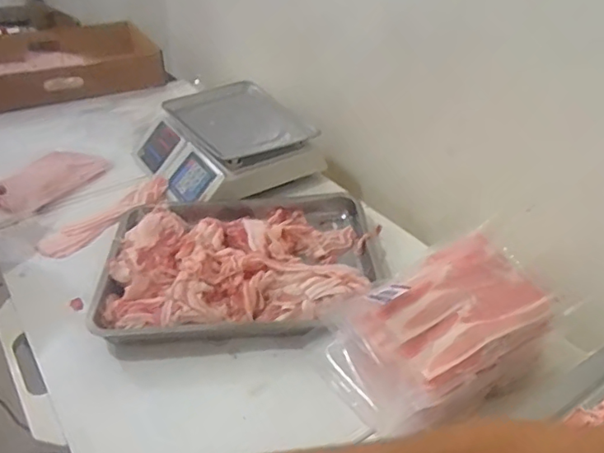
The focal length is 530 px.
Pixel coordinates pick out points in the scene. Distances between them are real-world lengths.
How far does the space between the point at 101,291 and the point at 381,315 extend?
425 mm

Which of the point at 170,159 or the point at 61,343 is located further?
the point at 170,159

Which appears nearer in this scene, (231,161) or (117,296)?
(117,296)

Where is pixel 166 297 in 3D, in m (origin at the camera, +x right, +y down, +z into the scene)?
(-0.202, 0.107, 0.804)

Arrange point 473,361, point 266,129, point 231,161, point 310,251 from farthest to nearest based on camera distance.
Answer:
point 266,129, point 231,161, point 310,251, point 473,361

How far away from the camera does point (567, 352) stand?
0.759 m

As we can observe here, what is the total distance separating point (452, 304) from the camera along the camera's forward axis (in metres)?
0.681

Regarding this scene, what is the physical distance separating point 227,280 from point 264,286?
2.25 inches

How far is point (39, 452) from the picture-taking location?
68.00 inches

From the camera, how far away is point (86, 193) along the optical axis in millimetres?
1141

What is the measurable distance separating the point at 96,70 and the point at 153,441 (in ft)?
4.067

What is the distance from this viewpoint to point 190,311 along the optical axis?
2.558ft

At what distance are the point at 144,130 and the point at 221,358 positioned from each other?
0.679 metres

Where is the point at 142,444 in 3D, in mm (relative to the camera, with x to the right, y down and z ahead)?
(-205, 279, 693)

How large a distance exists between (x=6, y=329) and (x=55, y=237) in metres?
0.215

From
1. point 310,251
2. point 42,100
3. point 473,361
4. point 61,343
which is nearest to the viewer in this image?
point 473,361

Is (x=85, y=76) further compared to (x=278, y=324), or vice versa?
(x=85, y=76)

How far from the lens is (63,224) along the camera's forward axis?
1047 mm

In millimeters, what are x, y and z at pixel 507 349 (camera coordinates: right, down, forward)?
(255, 153, 659)

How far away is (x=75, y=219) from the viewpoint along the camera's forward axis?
1.067 m

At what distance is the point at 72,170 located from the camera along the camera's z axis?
3.920ft

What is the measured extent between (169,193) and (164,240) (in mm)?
250

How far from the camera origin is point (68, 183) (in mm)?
1167
